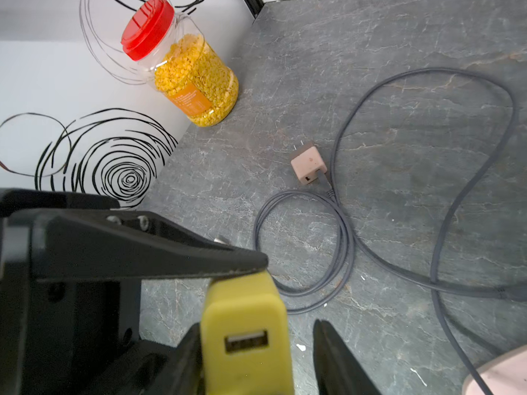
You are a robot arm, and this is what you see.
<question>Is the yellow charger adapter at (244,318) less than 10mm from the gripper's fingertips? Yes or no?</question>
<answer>no</answer>
